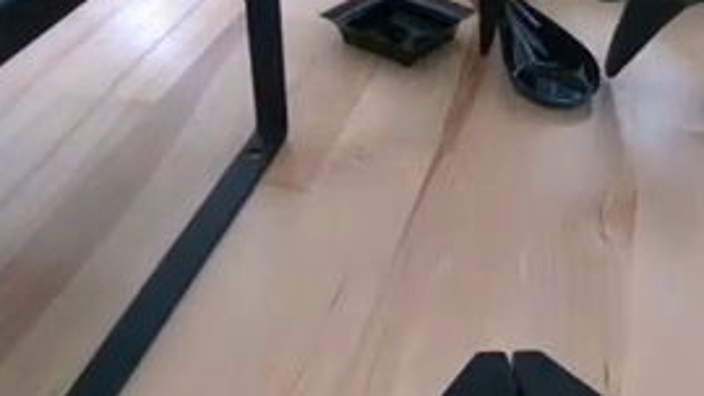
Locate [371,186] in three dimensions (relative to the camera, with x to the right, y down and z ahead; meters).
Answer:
(0.009, -0.005, 0.371)

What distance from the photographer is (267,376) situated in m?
0.29

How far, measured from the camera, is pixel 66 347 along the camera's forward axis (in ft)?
0.98

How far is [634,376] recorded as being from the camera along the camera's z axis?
283mm

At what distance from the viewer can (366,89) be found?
0.43 metres

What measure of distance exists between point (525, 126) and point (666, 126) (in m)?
0.07

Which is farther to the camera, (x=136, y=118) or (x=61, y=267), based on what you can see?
(x=136, y=118)

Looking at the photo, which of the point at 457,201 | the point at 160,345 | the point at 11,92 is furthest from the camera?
the point at 11,92

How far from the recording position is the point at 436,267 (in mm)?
329

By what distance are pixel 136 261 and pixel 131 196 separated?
4.2 cm

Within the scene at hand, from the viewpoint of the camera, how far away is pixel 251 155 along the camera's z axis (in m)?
0.39

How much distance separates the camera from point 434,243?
34.1cm

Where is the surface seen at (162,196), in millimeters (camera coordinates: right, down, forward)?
(-78, 0, 365)

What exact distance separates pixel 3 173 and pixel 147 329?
122mm

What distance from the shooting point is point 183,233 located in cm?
34.4

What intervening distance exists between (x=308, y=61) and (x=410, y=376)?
222 mm

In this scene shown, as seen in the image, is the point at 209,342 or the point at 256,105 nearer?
the point at 209,342

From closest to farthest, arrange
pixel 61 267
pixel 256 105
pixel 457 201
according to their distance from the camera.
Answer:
pixel 61 267, pixel 457 201, pixel 256 105

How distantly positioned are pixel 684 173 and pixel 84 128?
27.8 centimetres

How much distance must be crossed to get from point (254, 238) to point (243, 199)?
0.03 metres

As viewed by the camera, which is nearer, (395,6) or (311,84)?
(311,84)

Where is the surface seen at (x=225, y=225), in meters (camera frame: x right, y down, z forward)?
(-0.050, 0.012, 0.349)

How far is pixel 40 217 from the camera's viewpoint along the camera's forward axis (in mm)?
354
